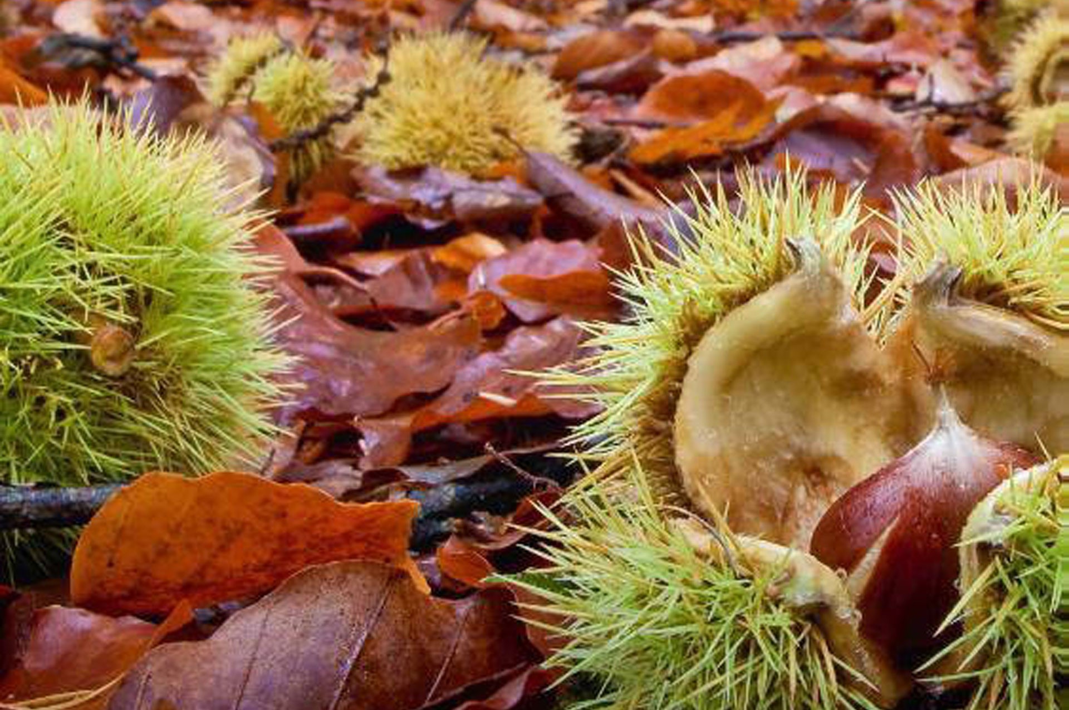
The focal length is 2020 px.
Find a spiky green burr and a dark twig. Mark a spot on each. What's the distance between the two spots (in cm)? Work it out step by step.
Spiky green burr: at (280, 92), depth ≈ 51.4 cm
Dark twig: at (338, 116), depth ≈ 50.1 cm
Difference in the image plane ≈ 1.8 cm
Depth difference = 51.4 − 50.1 = 1.3 cm
Total distance = √(difference in the image plane² + depth difference²) = √(1.8² + 1.3²) = 2.2 cm
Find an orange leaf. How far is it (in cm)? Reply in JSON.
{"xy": [221, 540], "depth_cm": 29.5}
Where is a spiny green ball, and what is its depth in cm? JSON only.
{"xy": [460, 108], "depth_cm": 49.8}
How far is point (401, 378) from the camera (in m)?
0.389
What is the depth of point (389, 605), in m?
0.286
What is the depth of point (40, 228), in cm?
30.5
